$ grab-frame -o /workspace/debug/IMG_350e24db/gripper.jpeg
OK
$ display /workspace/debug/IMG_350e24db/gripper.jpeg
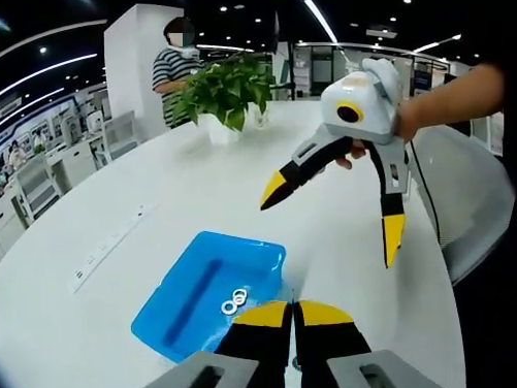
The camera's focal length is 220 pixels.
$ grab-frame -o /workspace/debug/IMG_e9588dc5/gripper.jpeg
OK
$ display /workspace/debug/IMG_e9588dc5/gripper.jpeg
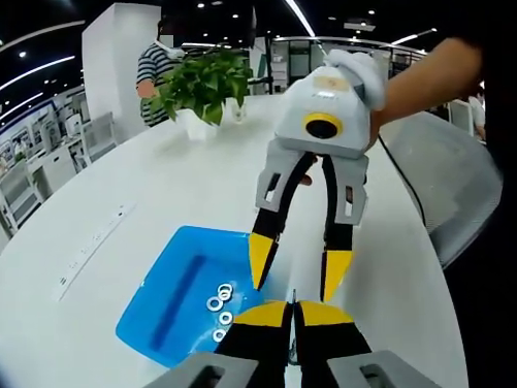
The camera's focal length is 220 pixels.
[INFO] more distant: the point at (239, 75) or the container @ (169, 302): The point at (239, 75)
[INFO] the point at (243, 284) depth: 246 millimetres
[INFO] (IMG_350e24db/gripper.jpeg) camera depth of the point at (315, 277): 262 millimetres
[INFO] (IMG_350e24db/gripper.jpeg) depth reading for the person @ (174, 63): 1302 millimetres
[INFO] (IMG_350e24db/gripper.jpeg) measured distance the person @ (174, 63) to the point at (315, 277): 1642 millimetres
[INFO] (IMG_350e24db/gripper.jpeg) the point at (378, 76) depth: 165 millimetres
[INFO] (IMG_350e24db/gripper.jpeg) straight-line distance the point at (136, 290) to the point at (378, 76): 405 millimetres
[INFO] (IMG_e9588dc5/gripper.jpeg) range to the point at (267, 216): 182 millimetres
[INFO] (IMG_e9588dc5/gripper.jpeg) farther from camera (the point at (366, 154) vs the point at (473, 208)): The point at (366, 154)
